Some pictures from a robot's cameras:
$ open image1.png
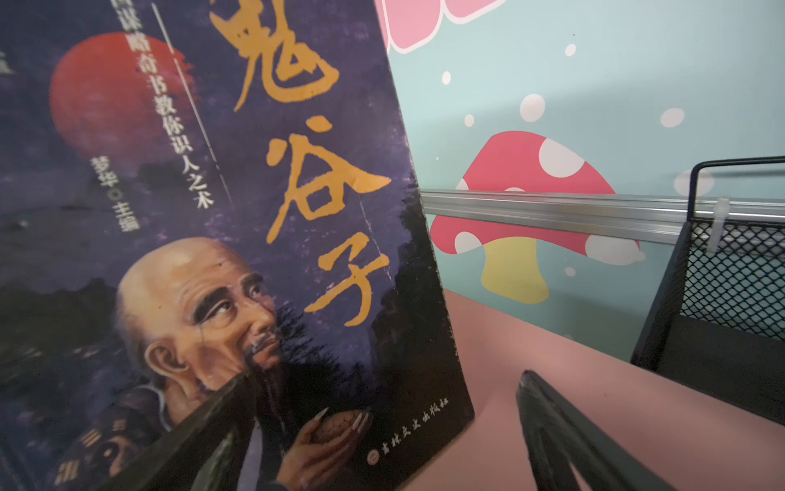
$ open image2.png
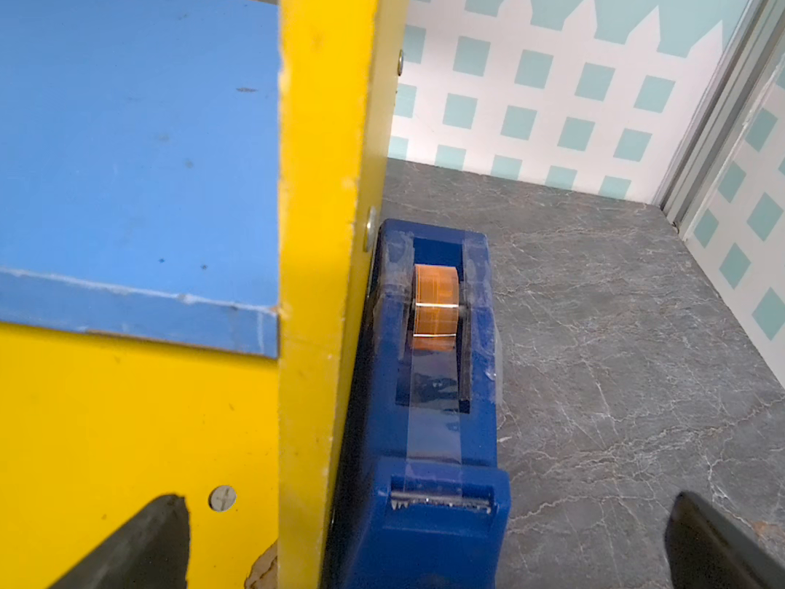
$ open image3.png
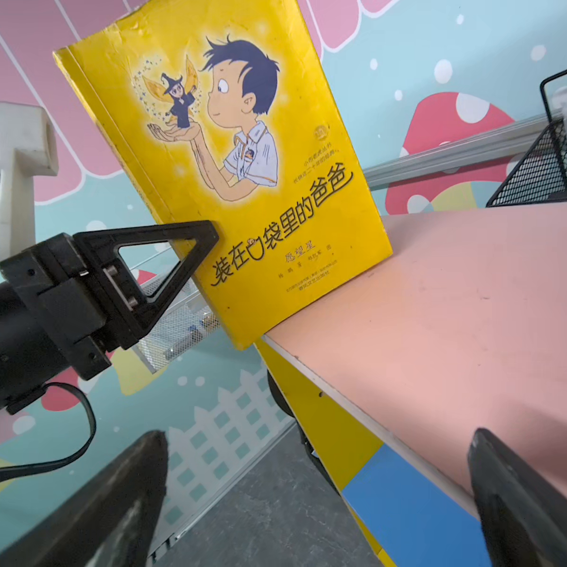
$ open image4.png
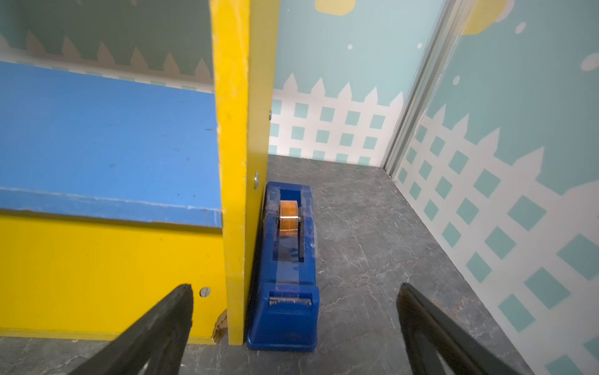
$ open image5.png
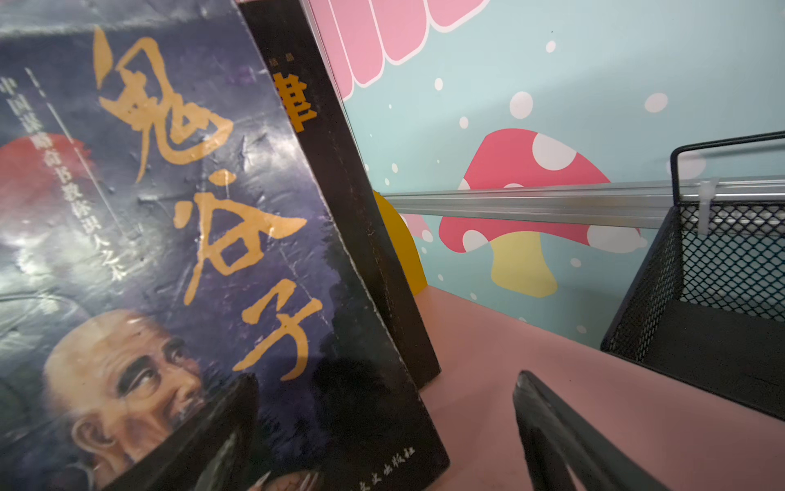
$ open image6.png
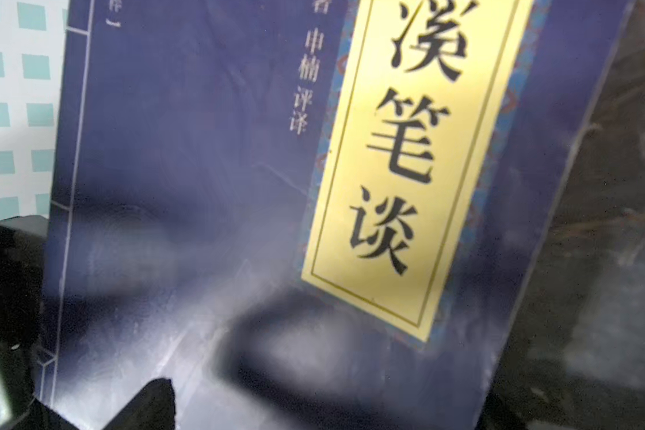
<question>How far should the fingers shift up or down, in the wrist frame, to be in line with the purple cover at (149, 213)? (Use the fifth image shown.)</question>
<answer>Approximately 5.5 centimetres up.</answer>
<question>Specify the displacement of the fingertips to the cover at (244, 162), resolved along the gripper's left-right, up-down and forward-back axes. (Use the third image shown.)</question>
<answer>The fingertips need to go 5.5 centimetres to the left, 5.4 centimetres up and 17.5 centimetres forward.</answer>
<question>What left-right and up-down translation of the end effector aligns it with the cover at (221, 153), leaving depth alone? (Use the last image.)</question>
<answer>I'd say 2.3 centimetres to the left and 5.4 centimetres up.</answer>
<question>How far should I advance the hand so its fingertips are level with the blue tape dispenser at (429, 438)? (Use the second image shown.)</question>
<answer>Close to 7.0 centimetres.</answer>
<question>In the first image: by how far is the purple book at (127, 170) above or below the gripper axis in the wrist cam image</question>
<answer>Looks like 6.9 centimetres up.</answer>
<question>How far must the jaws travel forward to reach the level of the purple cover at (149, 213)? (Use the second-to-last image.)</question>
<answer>Something like 2.1 centimetres.</answer>
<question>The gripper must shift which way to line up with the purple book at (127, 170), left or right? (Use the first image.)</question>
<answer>Left, as far as I can tell.</answer>
